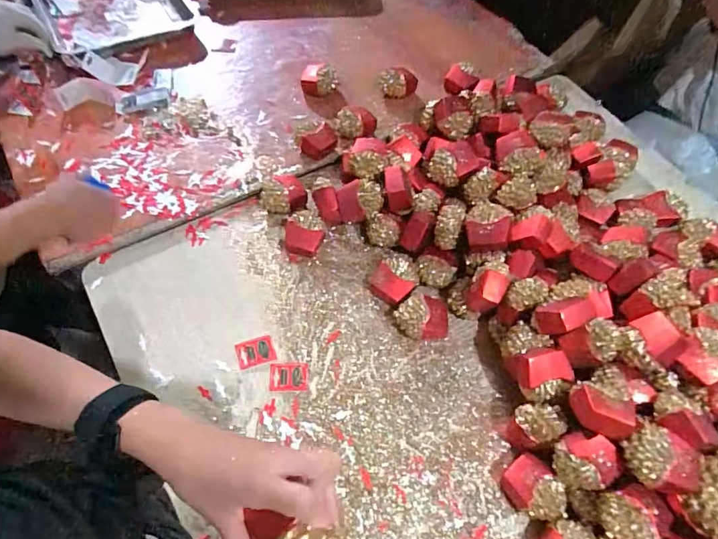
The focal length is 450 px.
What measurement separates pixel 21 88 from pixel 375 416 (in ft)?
3.473

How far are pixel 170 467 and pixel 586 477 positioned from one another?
1.742ft

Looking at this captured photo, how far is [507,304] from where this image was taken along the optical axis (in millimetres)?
700

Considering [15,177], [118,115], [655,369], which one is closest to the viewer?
[655,369]

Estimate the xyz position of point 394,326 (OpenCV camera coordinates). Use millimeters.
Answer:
(57, 95, 751)

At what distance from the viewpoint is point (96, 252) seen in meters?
0.768

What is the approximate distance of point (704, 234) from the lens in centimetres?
88.6

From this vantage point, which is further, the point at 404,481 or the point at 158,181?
the point at 158,181

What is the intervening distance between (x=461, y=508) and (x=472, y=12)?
124.0cm

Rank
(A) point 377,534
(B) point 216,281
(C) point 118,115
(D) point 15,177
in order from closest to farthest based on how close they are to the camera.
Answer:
(A) point 377,534, (B) point 216,281, (D) point 15,177, (C) point 118,115

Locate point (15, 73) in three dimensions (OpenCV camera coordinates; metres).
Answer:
(-0.808, -0.459, 1.034)

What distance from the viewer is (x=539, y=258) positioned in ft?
2.503

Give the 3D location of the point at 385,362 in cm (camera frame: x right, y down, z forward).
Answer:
(4.0, 15.0, 72.0)

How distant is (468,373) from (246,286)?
39.7 centimetres

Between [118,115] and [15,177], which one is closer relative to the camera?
[15,177]

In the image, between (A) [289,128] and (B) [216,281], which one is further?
(A) [289,128]

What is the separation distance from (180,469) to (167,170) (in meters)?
0.716

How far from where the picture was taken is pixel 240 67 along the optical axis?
110.3cm

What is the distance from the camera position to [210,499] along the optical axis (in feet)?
0.983

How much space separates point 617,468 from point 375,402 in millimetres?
322

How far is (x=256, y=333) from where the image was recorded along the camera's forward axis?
2.372ft

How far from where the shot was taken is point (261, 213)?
0.850m

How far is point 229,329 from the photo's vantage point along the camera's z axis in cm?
72.0
